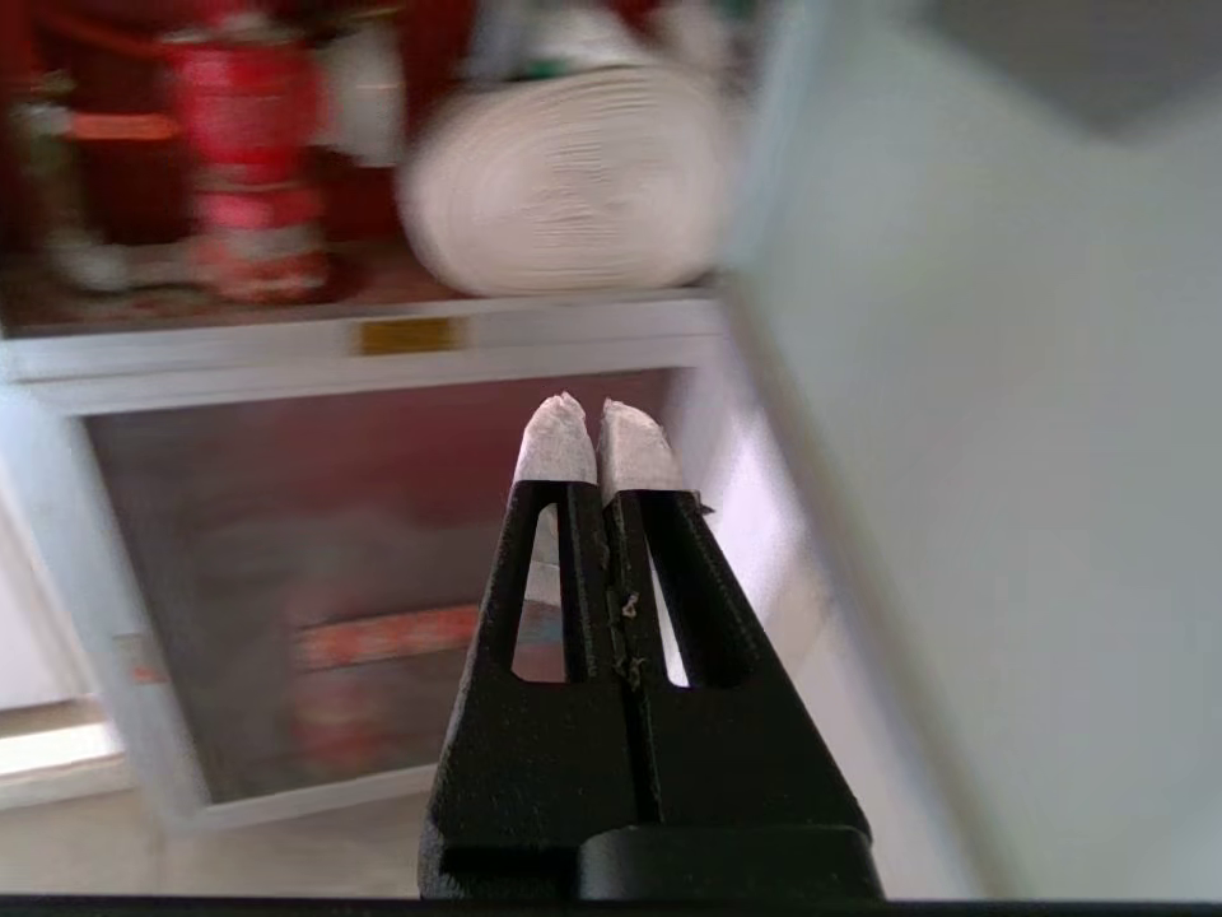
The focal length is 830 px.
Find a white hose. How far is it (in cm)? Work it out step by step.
Location: (567, 170)
Opposite edges: (400, 190), (726, 172)
Span in the image = √((726 − 400)² + (190 − 172)²) = 326 px
Actual span ≈ 26.9 cm
Depth = focal length × actual span / span in the image = 830 × 26.9 / 326 = 68.5 cm
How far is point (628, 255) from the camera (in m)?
0.718
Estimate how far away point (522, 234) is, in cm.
68.7
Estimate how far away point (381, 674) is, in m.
1.001
